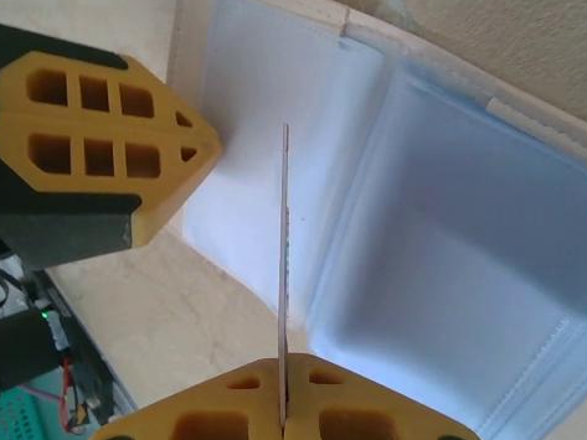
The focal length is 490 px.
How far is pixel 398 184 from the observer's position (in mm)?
131

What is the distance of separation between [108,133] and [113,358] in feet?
0.972

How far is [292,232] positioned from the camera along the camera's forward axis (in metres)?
0.167

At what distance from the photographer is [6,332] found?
41.6 centimetres

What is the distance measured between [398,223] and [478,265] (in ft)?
0.079

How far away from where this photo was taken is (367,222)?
14.3 centimetres

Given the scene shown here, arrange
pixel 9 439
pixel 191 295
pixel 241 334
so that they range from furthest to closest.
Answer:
1. pixel 9 439
2. pixel 191 295
3. pixel 241 334

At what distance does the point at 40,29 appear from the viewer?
0.308m

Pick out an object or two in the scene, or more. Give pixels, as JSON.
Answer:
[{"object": "red card", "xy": [284, 255]}]

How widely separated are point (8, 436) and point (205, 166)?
2.468 feet

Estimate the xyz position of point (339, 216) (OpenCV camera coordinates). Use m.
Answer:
(0.014, -0.001, 0.151)

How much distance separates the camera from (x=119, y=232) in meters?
0.135

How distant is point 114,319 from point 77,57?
0.843 feet

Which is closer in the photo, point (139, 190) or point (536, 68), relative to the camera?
point (536, 68)

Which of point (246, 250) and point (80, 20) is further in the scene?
point (80, 20)

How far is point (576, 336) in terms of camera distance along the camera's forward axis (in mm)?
105

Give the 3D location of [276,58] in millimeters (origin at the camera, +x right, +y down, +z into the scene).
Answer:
(-5, -50, 151)

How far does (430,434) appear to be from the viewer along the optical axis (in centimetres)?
6.5
